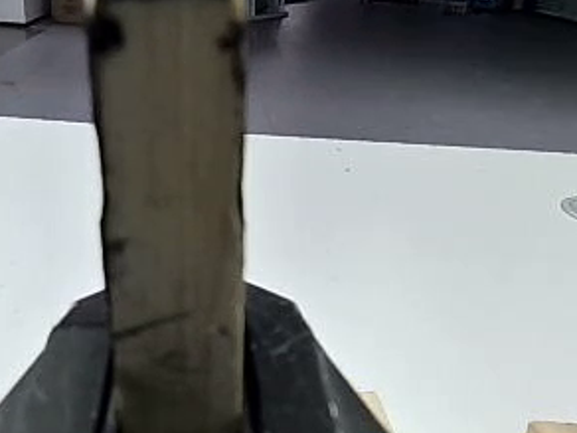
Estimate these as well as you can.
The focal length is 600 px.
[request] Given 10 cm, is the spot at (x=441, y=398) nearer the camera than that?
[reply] No
